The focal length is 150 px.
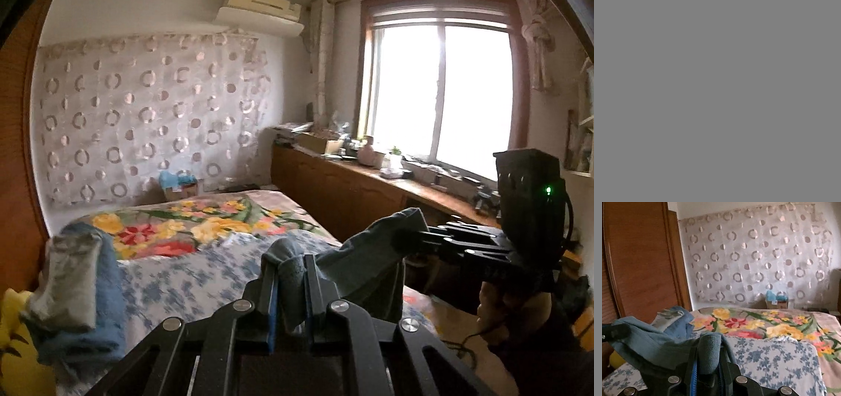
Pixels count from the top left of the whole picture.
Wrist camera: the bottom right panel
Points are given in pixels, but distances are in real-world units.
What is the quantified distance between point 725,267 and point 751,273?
0.377 metres

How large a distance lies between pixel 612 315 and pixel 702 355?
965mm

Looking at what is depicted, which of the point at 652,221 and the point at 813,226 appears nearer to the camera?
the point at 652,221

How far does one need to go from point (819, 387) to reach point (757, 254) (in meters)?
1.924

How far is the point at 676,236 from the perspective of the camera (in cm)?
218.0

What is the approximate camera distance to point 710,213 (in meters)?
2.041

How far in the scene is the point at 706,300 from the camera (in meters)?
2.458

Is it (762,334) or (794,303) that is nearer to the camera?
(762,334)

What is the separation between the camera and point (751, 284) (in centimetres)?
212.3

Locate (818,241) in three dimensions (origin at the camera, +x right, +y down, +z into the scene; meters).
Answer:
(1.303, -0.809, 1.593)

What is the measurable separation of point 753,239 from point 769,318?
1.169 m

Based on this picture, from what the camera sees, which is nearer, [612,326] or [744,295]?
[612,326]

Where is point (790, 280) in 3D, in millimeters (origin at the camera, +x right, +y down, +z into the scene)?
(949, -278, 1904)

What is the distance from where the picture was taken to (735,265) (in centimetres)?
212.9

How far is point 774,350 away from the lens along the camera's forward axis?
1.499 ft

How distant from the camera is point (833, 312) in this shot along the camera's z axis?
1.619 m

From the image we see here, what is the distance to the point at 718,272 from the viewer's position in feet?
7.375
